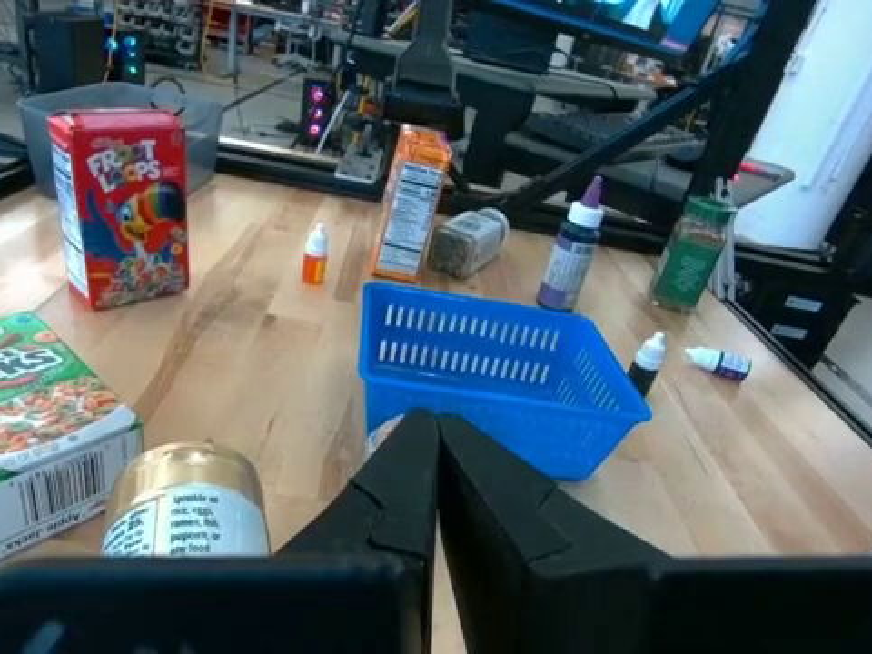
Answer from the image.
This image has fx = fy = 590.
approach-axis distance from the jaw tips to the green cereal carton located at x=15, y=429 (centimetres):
12.9
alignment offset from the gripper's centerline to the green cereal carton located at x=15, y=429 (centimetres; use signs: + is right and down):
-17.1, 7.2
